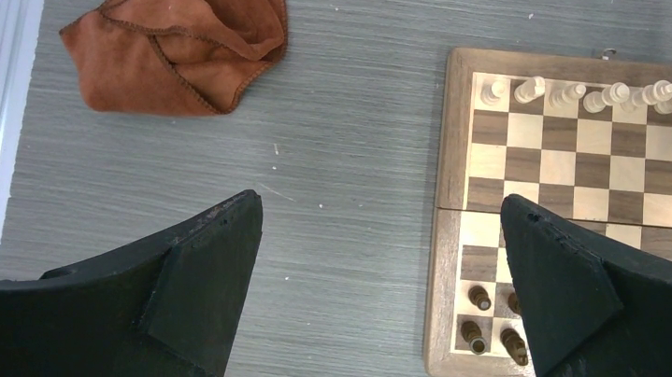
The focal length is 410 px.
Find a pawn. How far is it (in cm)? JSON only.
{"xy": [531, 90], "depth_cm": 32.4}
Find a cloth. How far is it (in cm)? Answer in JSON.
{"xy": [181, 38], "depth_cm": 33.1}
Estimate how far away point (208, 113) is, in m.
0.364
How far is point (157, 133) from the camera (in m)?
0.378
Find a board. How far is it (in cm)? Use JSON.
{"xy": [613, 166], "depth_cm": 35.0}
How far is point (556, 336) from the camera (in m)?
0.100
